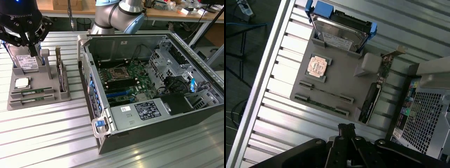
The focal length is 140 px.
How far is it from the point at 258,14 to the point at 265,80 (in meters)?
1.13

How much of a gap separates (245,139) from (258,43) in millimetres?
1060

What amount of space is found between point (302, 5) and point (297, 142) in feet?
1.22

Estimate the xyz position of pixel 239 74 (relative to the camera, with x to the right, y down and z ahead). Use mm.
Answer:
(-854, -101, 1181)

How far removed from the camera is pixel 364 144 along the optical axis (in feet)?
0.32

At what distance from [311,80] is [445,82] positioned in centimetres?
28.5

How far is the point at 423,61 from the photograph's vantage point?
376 millimetres

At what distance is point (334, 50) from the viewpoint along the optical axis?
360mm

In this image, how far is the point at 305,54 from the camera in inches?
14.21

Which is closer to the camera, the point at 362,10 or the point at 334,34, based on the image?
the point at 334,34

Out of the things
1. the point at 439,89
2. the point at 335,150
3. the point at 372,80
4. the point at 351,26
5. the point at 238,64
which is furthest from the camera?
the point at 238,64

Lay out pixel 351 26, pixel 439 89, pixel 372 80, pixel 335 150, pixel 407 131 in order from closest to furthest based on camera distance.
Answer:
1. pixel 335 150
2. pixel 351 26
3. pixel 439 89
4. pixel 407 131
5. pixel 372 80

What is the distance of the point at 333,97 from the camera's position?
0.36 metres

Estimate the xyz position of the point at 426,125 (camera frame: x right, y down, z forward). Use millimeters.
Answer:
(167, 75, 255)

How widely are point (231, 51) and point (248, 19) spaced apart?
0.31 metres

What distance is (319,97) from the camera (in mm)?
362

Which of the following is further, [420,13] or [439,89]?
[420,13]

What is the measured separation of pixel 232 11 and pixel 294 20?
1222 millimetres

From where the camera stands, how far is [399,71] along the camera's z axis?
373mm

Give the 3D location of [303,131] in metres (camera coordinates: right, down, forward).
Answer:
(-0.092, 0.126, 0.372)

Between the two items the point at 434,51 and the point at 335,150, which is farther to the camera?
the point at 434,51

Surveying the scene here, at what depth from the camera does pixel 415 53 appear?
14.73 inches

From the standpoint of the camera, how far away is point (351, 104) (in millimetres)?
361
